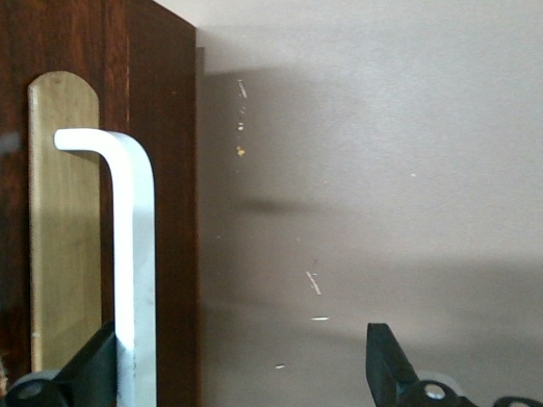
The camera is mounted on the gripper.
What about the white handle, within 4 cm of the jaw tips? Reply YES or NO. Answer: NO
